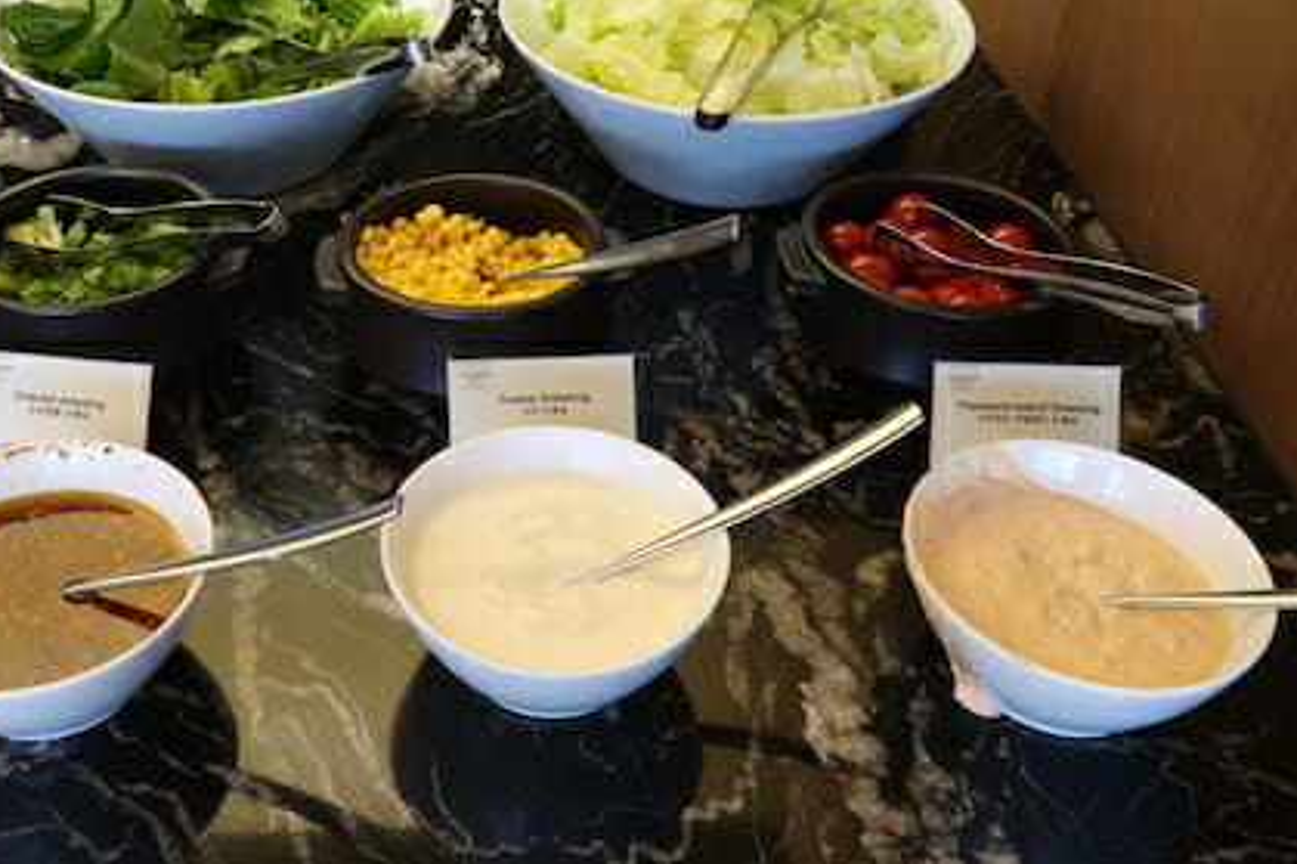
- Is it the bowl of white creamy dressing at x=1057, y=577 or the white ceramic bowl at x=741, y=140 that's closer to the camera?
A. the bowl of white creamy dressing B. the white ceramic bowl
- A.
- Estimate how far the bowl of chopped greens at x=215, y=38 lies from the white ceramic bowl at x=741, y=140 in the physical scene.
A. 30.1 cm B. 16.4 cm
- A.
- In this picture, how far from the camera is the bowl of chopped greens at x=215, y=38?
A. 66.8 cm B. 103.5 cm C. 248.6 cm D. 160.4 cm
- B.
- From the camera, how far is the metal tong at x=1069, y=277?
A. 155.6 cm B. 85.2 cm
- B.
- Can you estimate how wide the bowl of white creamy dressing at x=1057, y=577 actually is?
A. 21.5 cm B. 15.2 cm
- B.
